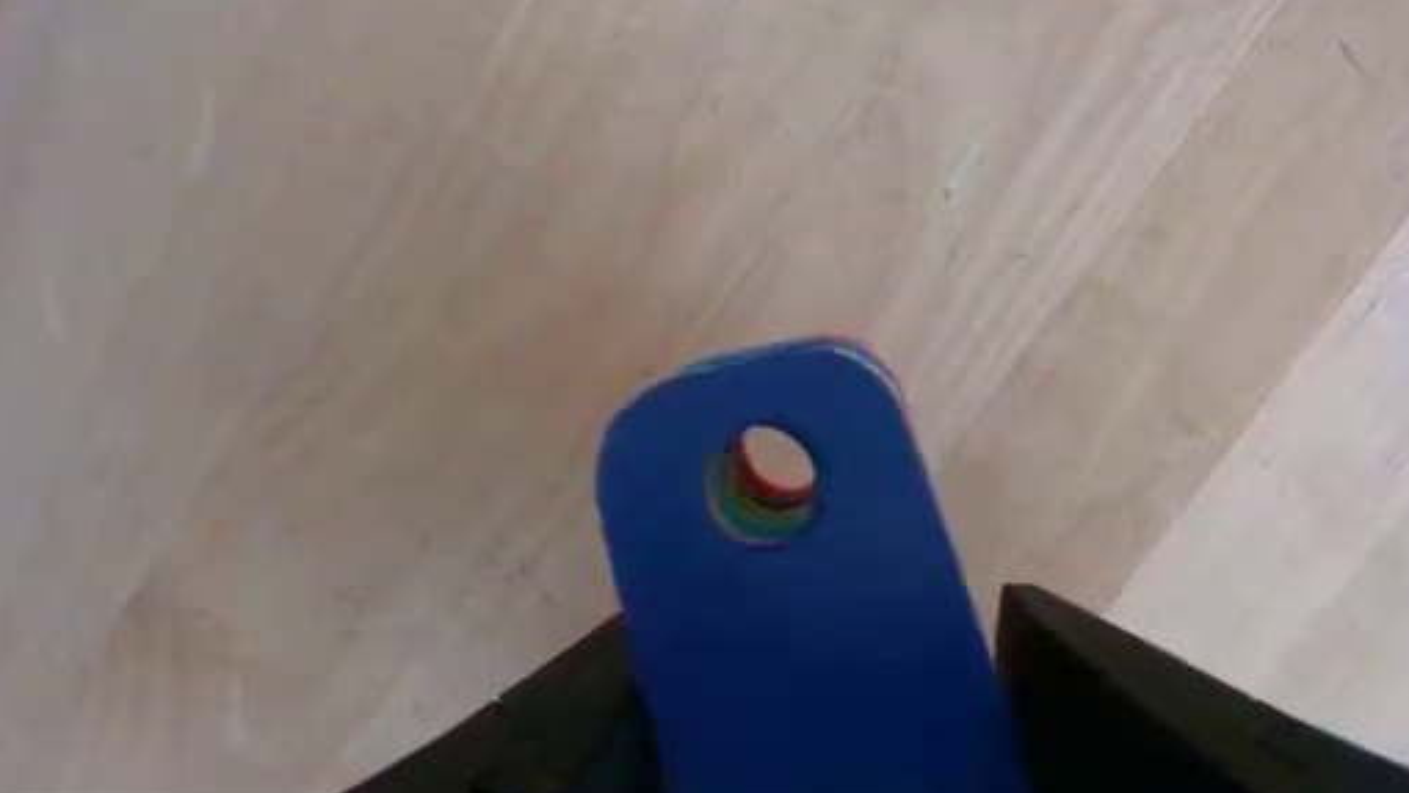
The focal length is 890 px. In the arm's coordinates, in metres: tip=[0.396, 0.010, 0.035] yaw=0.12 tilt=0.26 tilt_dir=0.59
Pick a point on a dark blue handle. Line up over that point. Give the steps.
Dark blue handle: at (802, 603)
Where the gripper would land: (836, 622)
Gap right in the image ≈ -0.012 m
Gap up in the image ≈ 0.015 m
Image right, in the arm's axes = (cos(yaw), sin(yaw)) = (cos(0.12), sin(0.12)) = (0.993, 0.120)
Image up, in the arm's axes = (-sin(yaw), cos(yaw)) = (-0.120, 0.993)
Move = gap right · image right + gap up · image up = -0.012 · (0.993, 0.120) + 0.015 · (-0.120, 0.993) = (-0.014, 0.013) m
Target = tip + move = (0.396, 0.010) + (-0.014, 0.013) = (0.382, 0.023) m
Distance to move = √((-0.014)² + 0.013²) = 0.019 m
Already lined up (within 0.02 m)? 0.019 < 0.02, so yes
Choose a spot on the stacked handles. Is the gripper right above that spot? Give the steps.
Stacked handles: at (813, 769)
Where the gripper would land: (836, 622)
Gap right in the image ≈ -0.011 m
Gap up in the image ≈ -0.001 m
Image right, in the arm's axes = (cos(yaw), sin(yaw)) = (cos(0.12), sin(0.12)) = (0.993, 0.120)
Image up, in the arm's axes = (-sin(yaw), cos(yaw)) = (-0.120, 0.993)
Move = gap right · image right + gap up · image up = -0.011 · (0.993, 0.120) + (-0.001) · (-0.120, 0.993) = (-0.011, -0.002) m
Target = tip + move = (0.396, 0.010) + (-0.011, -0.002) = (0.385, 0.008) m
Distance to move = √((-0.011)² + (-0.002)²) = 0.011 m
Lined up (within 0.02 m)? 0.011 < 0.02, so yes
